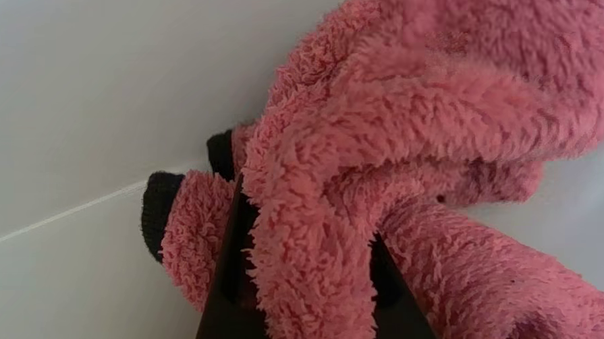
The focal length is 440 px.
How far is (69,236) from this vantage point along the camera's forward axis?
6.18 inches

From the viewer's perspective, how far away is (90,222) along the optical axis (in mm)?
160

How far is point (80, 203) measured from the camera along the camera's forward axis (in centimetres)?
16.4

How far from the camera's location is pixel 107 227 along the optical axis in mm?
158

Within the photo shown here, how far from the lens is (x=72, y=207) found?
163 mm

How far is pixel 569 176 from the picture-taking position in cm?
15.5

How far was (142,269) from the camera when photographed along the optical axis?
0.149 meters

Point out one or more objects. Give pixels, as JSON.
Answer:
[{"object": "towel", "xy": [426, 100]}]
